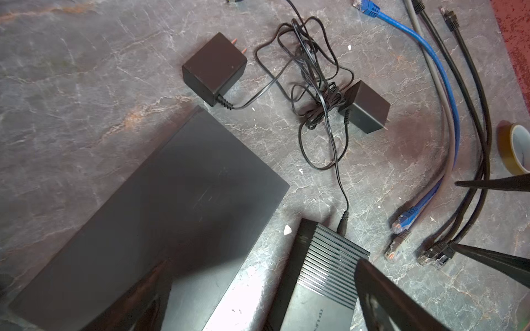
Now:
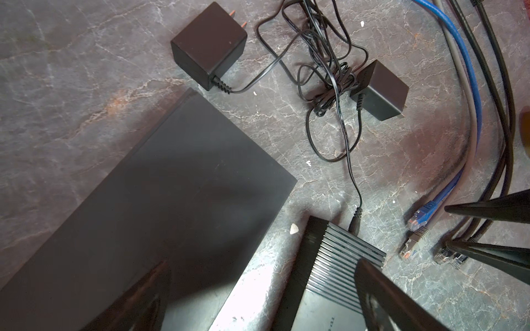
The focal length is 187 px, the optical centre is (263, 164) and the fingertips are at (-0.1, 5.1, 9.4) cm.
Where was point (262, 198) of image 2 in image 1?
[258, 201]
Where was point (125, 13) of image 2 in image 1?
[142, 40]
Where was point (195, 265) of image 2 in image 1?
[199, 258]
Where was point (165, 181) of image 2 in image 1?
[175, 185]
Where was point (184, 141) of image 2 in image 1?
[192, 151]
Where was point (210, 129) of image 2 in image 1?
[214, 141]
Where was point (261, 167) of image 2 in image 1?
[258, 174]
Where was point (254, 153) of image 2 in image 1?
[252, 161]
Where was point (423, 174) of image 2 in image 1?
[407, 182]
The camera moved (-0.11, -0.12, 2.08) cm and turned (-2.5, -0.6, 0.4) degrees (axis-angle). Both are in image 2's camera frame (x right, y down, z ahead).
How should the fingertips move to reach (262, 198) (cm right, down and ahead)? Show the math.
Same point in image 1: (258, 201)
Lens distortion: small
Without the rotation = (258, 201) rotated by (2.5, 0.6, -0.4) degrees = (260, 193)
Parallax in y = 193 - 198 = -5 px, too small to triangulate
Depth by eye: about 13.8 cm
Right of the camera = (x - centre x) * depth / focal length = (262 - 263) * 13.8 / 187 = -0.1 cm
Down from the camera = (y - centre y) * depth / focal length = (198 - 164) * 13.8 / 187 = 2.5 cm
From the fingertips = (right, down, depth) - fingertips = (-0.1, 2.5, 13.8) - (-0.1, 5.1, 9.4) = (0.0, -2.6, 4.4) cm
Between the fingers? no
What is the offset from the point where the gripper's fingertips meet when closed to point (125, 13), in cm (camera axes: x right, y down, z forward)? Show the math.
Same point in image 1: (142, 40)
Lens distortion: small
Without the rotation = (142, 40) rotated by (2.5, 0.6, -0.4) degrees = (140, 30)
Parallax in y = 30 - 13 = 17 px
Pixels from centre = 30 - 164 = -134 px
Depth = (focal length * move down - pixels from centre * move ahead) / parallax = (187 * (-0.12) - (-134) * 2.08) / 17 = (-22.44 - (-278.72)) / 17 = 256.28 / 17 = 15.1 cm
Right of the camera: about -11.2 cm
Down from the camera: about -11.5 cm
From the fingertips = (right, down, depth) - fingertips = (-11.2, -11.5, 15.1) - (-0.1, 5.1, 9.4) = (-11.1, -16.6, 5.7) cm
Between the fingers? no
